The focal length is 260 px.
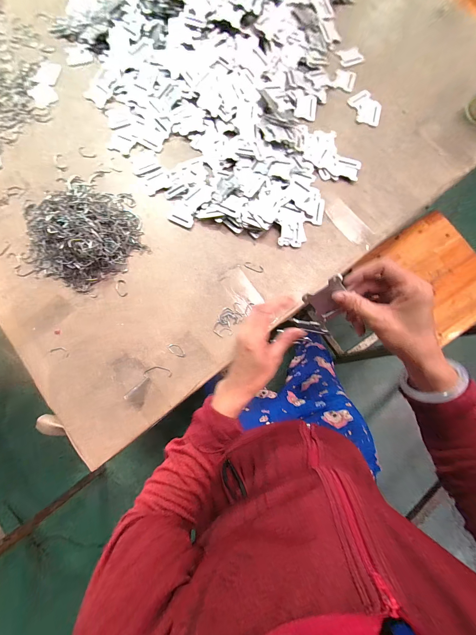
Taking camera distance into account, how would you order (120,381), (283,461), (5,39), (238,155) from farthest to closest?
(5,39)
(238,155)
(120,381)
(283,461)

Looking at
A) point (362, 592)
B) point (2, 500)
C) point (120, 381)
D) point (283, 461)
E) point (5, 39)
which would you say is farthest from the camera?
point (2, 500)

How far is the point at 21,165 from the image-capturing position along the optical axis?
0.52 metres

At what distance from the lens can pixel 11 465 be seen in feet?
3.84

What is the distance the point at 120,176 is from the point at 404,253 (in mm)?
688

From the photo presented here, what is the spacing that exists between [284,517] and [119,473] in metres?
1.17

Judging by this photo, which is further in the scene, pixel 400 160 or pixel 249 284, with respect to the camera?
pixel 400 160

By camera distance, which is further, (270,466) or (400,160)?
(400,160)

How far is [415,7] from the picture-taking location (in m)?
0.59

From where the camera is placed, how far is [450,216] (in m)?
1.09

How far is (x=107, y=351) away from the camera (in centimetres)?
46.3

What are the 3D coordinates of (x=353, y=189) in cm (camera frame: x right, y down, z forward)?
(23.2, -25.9, 51.4)

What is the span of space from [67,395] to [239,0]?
796 mm

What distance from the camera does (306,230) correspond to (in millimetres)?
492

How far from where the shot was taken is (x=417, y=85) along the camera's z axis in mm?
521

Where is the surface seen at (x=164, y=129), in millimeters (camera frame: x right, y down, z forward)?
(-153, -392, 531)

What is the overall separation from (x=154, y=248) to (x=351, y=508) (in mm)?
486

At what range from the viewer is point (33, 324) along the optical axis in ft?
1.53

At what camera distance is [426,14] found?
0.59 metres

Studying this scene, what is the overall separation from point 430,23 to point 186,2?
0.55m

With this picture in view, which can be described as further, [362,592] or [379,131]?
[379,131]

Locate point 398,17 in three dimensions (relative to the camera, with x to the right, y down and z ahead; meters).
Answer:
(0.377, -0.704, 0.599)

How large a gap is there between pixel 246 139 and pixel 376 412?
1155 millimetres
